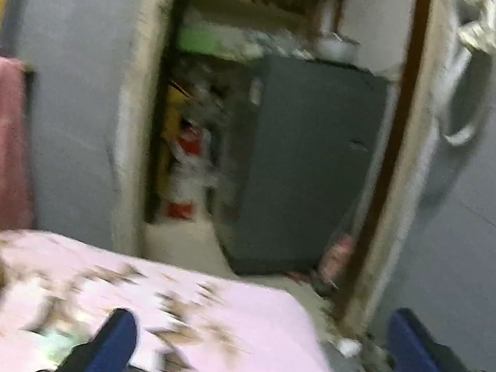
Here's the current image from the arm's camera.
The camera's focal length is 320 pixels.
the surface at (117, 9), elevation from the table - 31cm
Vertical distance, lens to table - 21cm
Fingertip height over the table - 12cm
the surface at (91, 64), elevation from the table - 19cm
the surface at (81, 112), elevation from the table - 9cm
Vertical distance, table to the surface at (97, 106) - 11cm
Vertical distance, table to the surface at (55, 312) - 0cm
